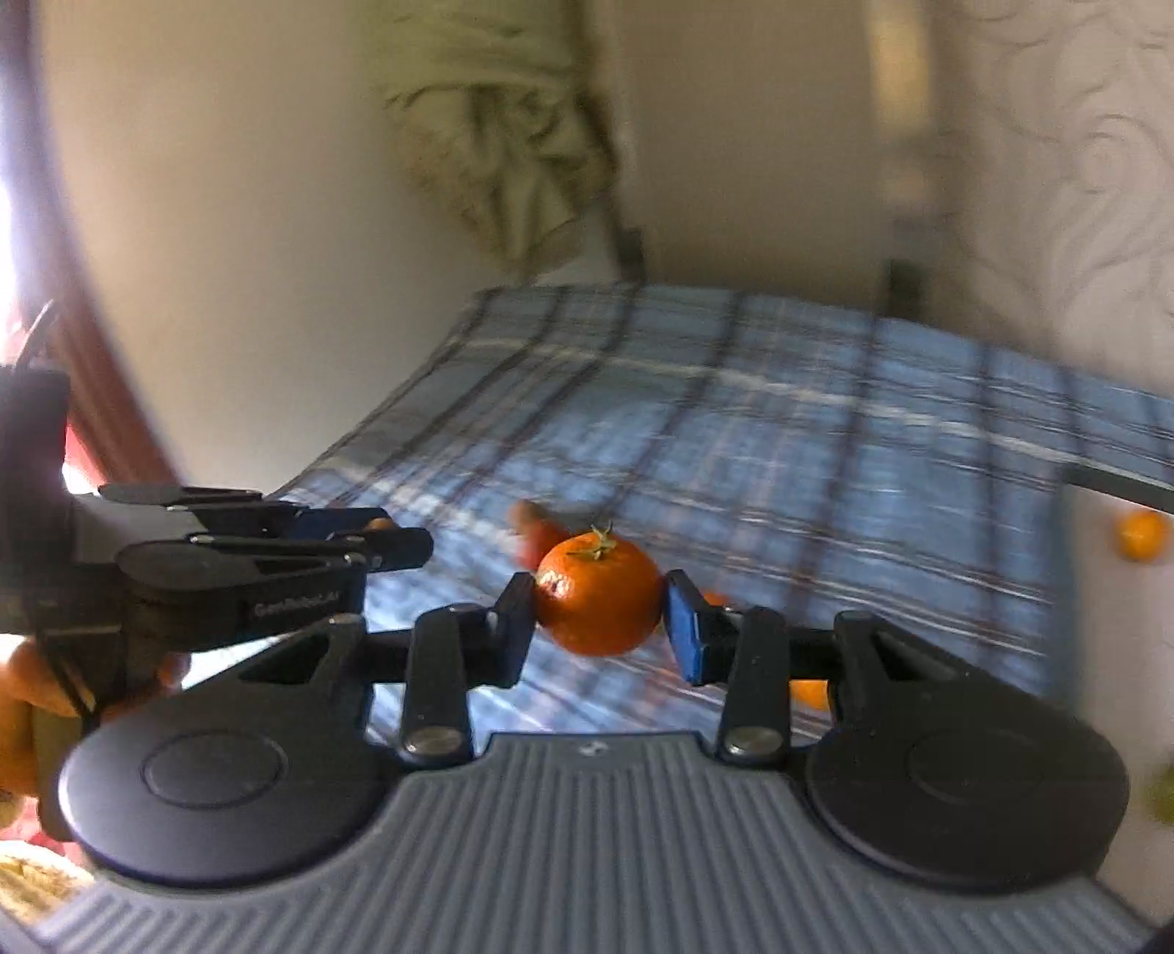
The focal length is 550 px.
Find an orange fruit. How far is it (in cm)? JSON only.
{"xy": [596, 594], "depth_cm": 12.7}
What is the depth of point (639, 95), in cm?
52.0
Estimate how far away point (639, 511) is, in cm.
32.8
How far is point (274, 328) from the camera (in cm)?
49.7
